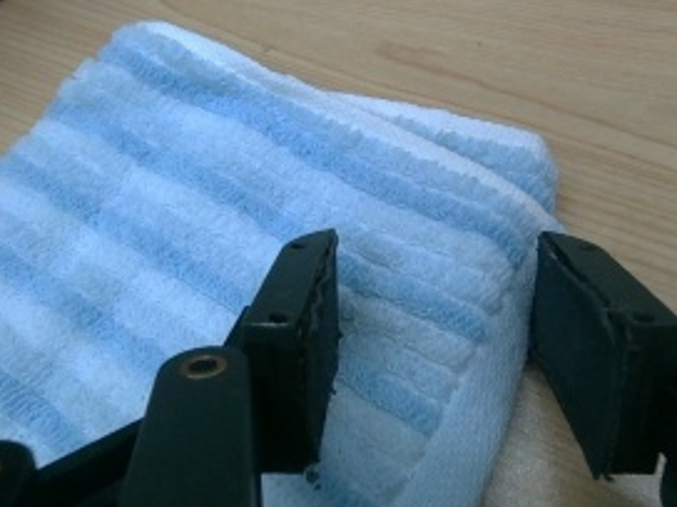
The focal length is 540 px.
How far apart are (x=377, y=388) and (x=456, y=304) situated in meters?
0.020

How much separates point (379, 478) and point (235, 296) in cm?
4.3

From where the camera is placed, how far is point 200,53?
0.424 feet

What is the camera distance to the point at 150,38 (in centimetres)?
13.5

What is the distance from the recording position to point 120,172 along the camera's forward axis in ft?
0.421

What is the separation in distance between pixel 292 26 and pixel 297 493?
0.141 m

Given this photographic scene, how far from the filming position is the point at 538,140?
0.113 meters

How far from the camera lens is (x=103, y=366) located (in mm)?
105

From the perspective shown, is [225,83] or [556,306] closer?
[556,306]

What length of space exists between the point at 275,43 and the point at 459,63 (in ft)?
0.191

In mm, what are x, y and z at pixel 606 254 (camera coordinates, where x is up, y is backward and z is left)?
(0, -79, -41)

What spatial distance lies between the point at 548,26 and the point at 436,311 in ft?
0.332

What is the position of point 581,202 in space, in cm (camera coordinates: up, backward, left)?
(1.2, -11.8, -5.5)

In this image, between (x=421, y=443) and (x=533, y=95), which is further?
(x=533, y=95)

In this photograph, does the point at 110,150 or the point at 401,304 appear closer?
the point at 401,304

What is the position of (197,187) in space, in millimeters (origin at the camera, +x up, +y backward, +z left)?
(14, -121, 30)

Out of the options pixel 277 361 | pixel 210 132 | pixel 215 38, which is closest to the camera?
pixel 277 361

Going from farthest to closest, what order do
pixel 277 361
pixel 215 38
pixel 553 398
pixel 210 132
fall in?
1. pixel 215 38
2. pixel 210 132
3. pixel 553 398
4. pixel 277 361

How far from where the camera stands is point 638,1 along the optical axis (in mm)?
145

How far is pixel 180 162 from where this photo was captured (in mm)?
126

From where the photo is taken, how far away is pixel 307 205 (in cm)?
11.3

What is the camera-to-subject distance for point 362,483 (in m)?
0.080

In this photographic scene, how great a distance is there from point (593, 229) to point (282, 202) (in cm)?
6.8
